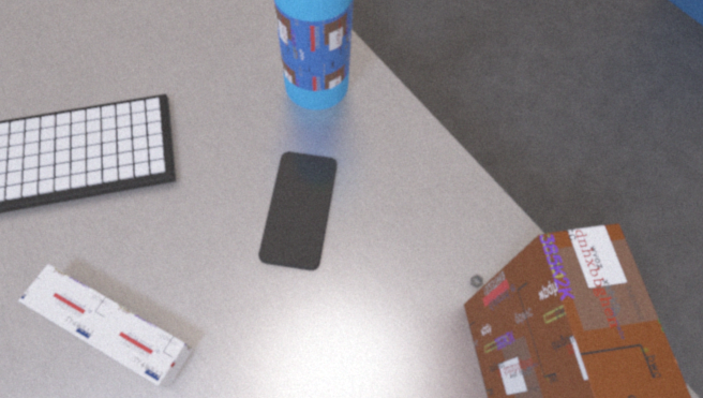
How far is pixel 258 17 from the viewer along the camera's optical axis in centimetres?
72.2

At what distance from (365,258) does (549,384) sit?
250 millimetres

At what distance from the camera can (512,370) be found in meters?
0.431

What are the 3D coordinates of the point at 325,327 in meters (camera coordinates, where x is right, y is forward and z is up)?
(-0.029, 0.529, -0.142)

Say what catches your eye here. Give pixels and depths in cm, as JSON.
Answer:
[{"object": "phone", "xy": [298, 211], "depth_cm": 57.9}, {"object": "box", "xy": [583, 363], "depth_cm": 31.6}, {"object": "keyboard", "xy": [46, 159], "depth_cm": 58.6}]

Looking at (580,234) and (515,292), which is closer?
(580,234)

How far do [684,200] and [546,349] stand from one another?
131.4 cm

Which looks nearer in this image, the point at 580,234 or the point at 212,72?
the point at 580,234

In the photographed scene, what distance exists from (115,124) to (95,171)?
0.067 metres

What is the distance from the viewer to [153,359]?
474mm

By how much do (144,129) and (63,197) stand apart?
127mm

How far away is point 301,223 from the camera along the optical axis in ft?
1.880

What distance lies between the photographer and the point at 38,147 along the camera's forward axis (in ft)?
1.944

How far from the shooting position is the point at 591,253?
1.144 ft

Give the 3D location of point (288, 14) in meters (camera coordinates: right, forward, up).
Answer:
(-0.067, 0.516, 0.195)

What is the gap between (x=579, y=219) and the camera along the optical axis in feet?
4.481

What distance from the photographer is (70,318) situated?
488mm
